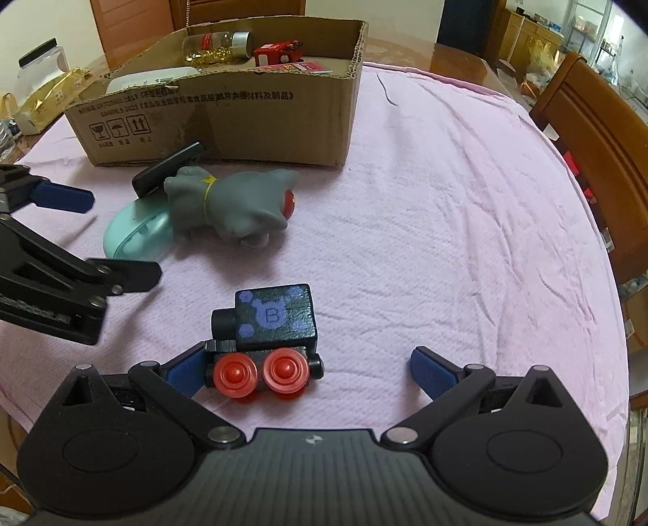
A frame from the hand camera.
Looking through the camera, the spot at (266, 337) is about 125mm away.
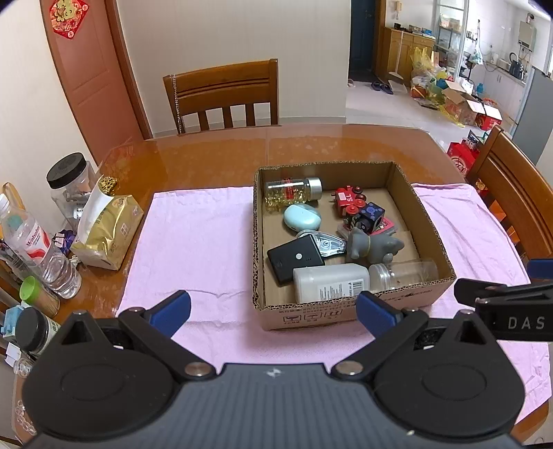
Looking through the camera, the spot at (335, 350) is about 291mm away.
